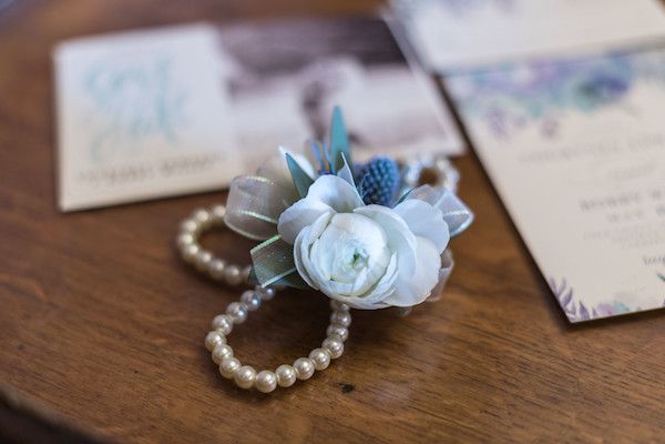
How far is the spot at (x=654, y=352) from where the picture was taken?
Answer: ~0.390m.
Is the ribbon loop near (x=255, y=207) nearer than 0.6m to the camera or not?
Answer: Yes.
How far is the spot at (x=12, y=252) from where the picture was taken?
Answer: ~0.430m.
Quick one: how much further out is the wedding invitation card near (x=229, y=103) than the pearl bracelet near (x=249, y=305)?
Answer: ~0.093m.
